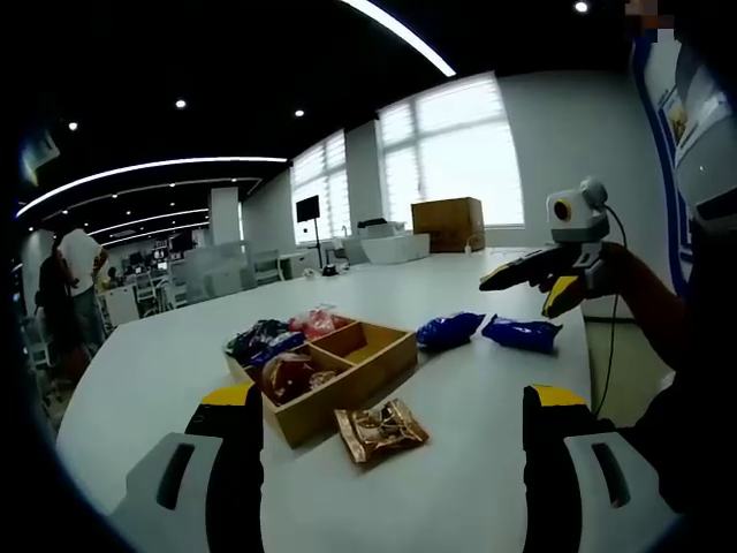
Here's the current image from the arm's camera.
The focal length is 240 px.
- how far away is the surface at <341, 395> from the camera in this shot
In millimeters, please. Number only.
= 218
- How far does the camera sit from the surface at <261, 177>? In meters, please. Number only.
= 4.863
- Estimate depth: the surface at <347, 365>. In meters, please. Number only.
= 0.250
